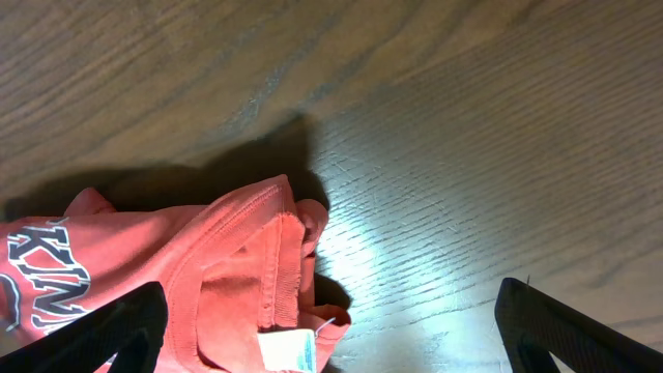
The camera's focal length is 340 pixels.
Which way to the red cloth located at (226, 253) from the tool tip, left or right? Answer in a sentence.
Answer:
To bring the tool in line with the red cloth located at (226, 253), nudge it left.
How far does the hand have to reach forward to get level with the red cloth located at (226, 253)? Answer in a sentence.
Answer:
Along the tool axis, the red cloth located at (226, 253) sits beyond the tool tip by 8.3 centimeters.
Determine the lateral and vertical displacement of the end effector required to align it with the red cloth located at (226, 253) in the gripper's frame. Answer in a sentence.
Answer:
To center the red cloth located at (226, 253) on the tool axis, the gripper moves 5.8 centimeters to the left and 4.2 centimeters down.
